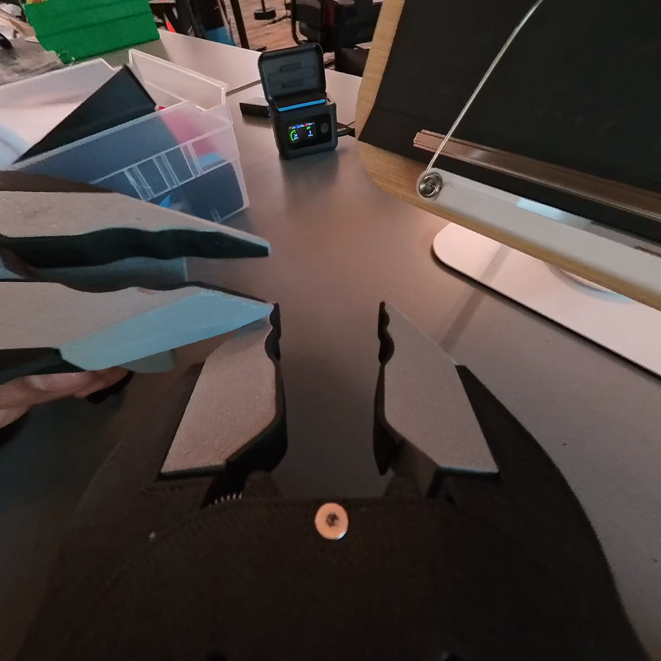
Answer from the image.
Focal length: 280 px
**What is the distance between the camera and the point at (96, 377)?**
roughly 14.7 cm

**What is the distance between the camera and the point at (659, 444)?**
roughly 14.9 cm

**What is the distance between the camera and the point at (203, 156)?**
roughly 23.9 cm

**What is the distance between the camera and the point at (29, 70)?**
roughly 70.8 cm

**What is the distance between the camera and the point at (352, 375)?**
roughly 18.6 cm

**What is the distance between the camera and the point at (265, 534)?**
roughly 4.8 cm

